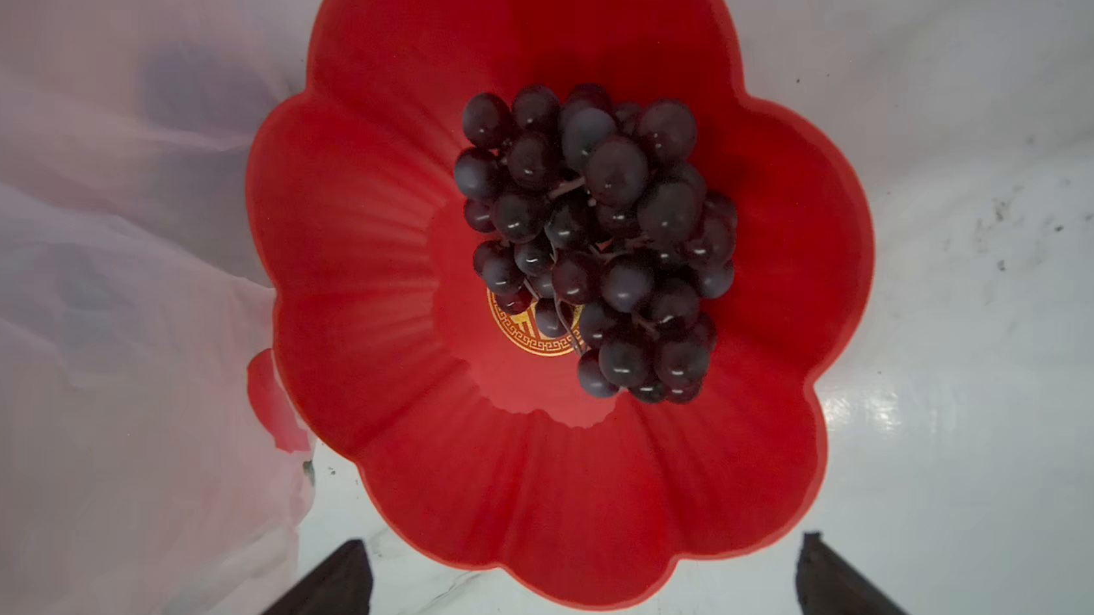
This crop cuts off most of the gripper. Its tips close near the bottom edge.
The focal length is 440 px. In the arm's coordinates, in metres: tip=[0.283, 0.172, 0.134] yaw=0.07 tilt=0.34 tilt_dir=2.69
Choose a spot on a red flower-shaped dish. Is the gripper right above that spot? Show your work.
Red flower-shaped dish: pixel (580, 487)
Going straight down, the gripper lands at: (663, 358)
Offset right in the image ≈ -0.036 m
Offset up in the image ≈ -0.064 m
Image right, in the arm's axes = (cos(yaw), sin(yaw)) = (cos(0.07), sin(0.07)) = (0.998, 0.070)
Image up, in the arm's axes = (-sin(yaw), cos(yaw)) = (-0.070, 0.998)
Move = offset right × image right + offset up × image up = -0.036 × (0.998, 0.070) + (-0.064) × (-0.070, 0.998) = (-0.031, -0.066) m
Target = tip + move = (0.283, 0.172) + (-0.031, -0.066) = (0.252, 0.106) m
Length of the move = √((-0.031)² + (-0.066)²) = 0.073 m
Lined up (within 0.02 m)? 0.073 ≥ 0.02, so no
